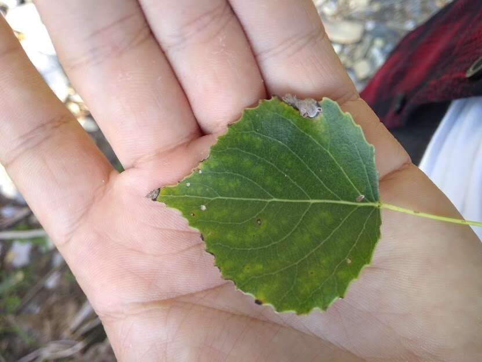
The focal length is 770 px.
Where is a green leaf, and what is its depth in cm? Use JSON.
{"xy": [286, 203], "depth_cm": 16.9}
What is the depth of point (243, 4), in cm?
19.0
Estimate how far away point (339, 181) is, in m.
0.172
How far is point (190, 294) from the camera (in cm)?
17.4
